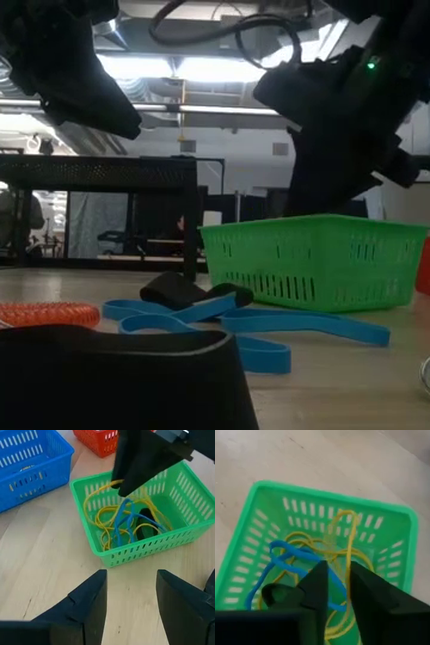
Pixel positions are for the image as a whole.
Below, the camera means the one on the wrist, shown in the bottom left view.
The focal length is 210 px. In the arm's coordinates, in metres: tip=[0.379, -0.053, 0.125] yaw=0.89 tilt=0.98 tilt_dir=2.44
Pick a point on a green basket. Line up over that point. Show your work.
Green basket: pixel (163, 540)
Spot straight below the gripper: (118, 636)
Offset right in the image: about 0.047 m
Offset up in the image: about 0.085 m
Image right, in the arm's axes = (cos(yaw), sin(yaw)) = (cos(0.89), sin(0.89)) = (0.629, 0.777)
Image up, in the arm's axes = (-sin(yaw), cos(yaw)) = (-0.777, 0.629)
Move = offset right * image right + offset up * image up = 0.047 * (0.629, 0.777) + 0.085 * (-0.777, 0.629) = (-0.036, 0.090) m
New position = tip + move = (0.379, -0.053) + (-0.036, 0.090) = (0.343, 0.037) m
Length of the move = sqrt((-0.036)^2 + 0.090^2) = 0.097 m
Lined up to begin with (within 0.02 m)? 0.097 >= 0.02, so no
